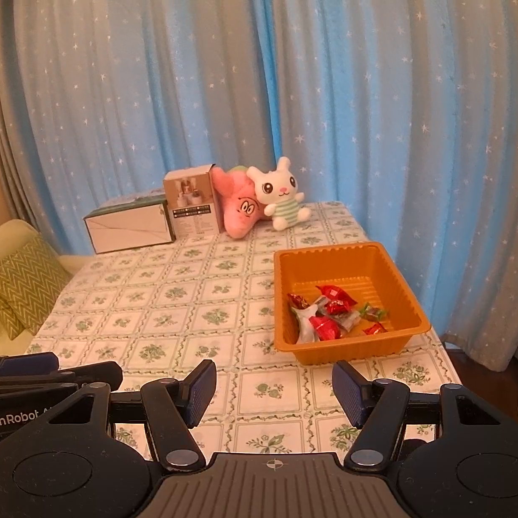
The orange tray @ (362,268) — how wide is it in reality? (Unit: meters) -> Close to 0.215 m.
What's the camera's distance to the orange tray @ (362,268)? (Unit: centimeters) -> Maybe 61.6 cm.
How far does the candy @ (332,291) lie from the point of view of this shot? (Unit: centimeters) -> Estimated at 54.5 cm.
